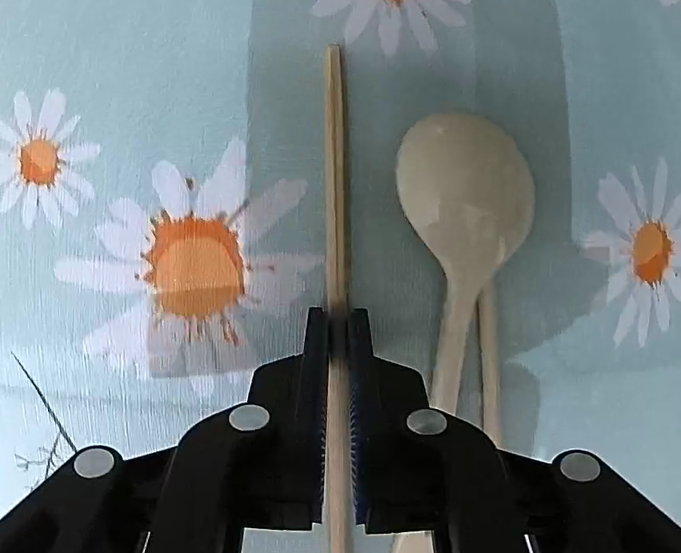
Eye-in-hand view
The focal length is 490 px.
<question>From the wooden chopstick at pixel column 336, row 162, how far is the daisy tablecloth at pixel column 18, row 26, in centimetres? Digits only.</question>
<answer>10.3</answer>
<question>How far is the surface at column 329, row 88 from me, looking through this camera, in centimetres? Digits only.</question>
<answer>12.8</answer>
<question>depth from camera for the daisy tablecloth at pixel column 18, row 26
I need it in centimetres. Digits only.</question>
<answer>10.7</answer>
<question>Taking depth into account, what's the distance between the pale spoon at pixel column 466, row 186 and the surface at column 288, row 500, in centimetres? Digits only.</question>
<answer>9.2</answer>
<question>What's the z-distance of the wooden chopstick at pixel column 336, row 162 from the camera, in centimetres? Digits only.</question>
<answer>13.1</answer>
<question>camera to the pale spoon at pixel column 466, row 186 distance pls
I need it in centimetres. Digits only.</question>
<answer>12.9</answer>
